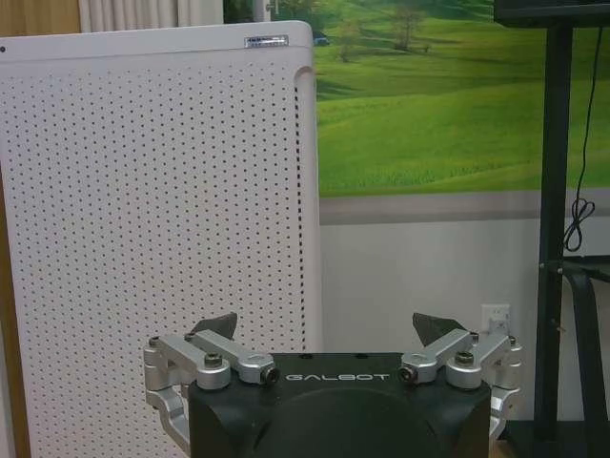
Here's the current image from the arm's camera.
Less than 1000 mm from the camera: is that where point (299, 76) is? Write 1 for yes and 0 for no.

1

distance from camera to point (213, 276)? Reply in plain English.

It's about 643 mm away.

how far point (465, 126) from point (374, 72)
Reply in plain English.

About 306 mm, straight-line.

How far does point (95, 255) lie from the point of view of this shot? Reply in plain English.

Depth: 654 mm.

